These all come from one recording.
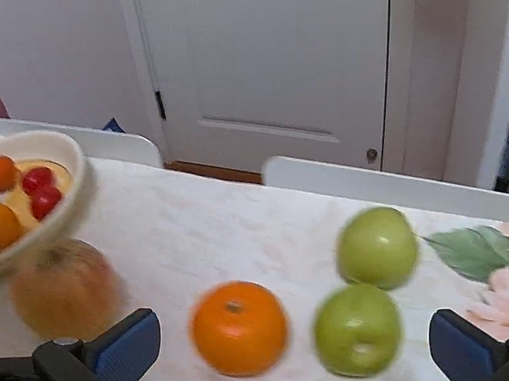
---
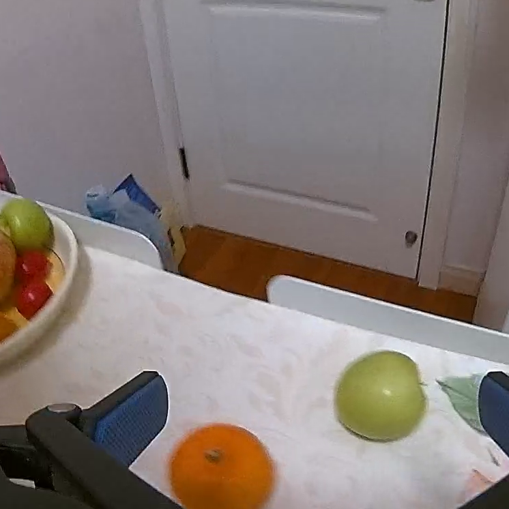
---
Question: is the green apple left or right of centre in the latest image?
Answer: Right

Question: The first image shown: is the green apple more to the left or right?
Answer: Right

